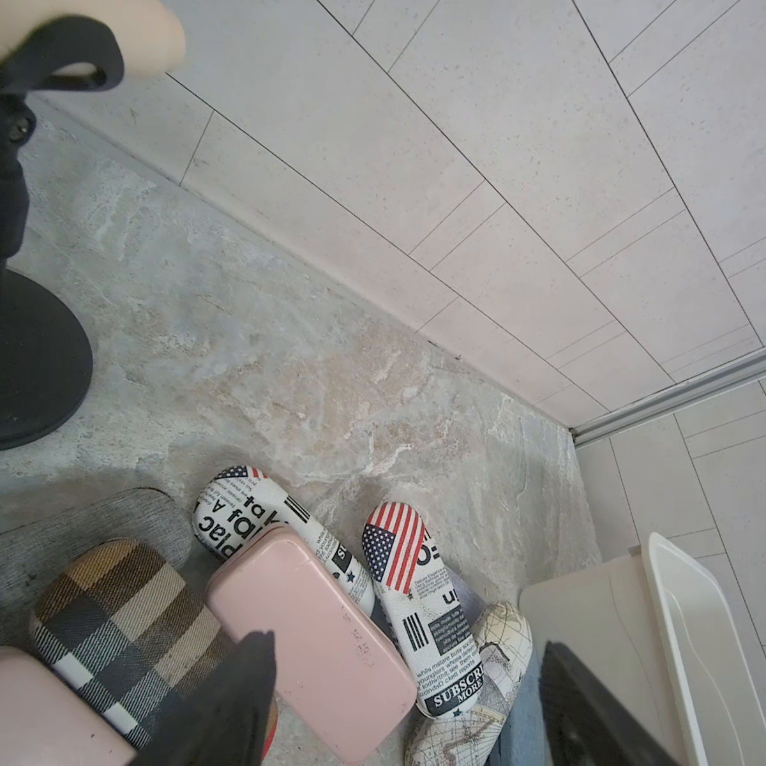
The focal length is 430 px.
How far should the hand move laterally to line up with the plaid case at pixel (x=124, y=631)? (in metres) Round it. left by 0.14 metres
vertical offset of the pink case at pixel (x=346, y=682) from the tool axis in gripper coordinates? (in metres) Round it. down by 0.20 metres
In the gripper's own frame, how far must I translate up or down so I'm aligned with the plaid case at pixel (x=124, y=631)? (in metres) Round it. down by 0.10 metres
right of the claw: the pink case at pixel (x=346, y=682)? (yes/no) no
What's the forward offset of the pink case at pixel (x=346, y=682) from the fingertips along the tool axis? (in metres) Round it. 0.12 metres
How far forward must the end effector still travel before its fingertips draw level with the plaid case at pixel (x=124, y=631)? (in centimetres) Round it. 8 centimetres
